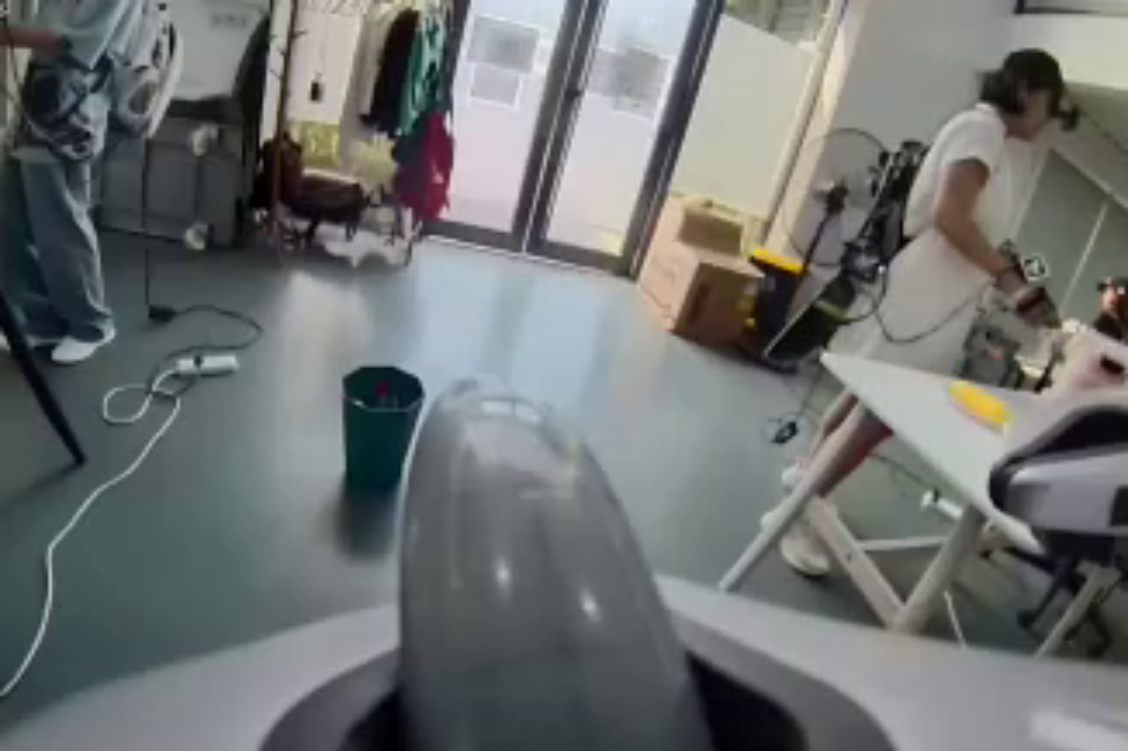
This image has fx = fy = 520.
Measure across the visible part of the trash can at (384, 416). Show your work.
Physical size ≈ 33.2 cm
Edge pixels: (384, 368), (384, 489)
Apparent size = 489 - 368 = 121 px
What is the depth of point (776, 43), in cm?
308.8
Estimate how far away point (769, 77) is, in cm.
318.6
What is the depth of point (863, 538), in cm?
165.1
